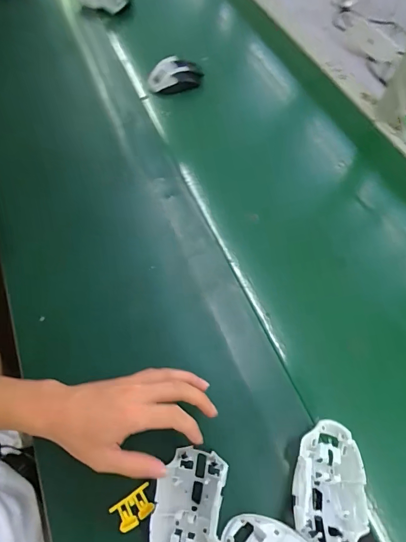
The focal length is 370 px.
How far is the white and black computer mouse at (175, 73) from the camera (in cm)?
72.1
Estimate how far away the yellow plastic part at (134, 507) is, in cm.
37.2
